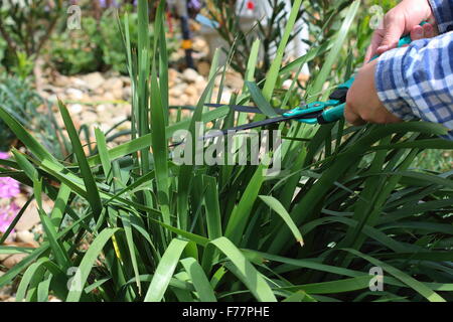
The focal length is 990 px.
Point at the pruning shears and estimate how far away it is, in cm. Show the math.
Position in the image: (308, 109)
Edge pixels: (205, 137), (425, 22)
Apparent size = √((425 − 205)² + (137 − 22)²) = 248 px
Real size ≈ 40.0 cm
Distance from the camera = focal length × real size ÷ apparent size = 990 × 40.0 ÷ 248 = 159.7 cm
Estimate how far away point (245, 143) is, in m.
1.712
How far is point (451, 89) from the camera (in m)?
1.425
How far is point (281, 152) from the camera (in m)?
1.768
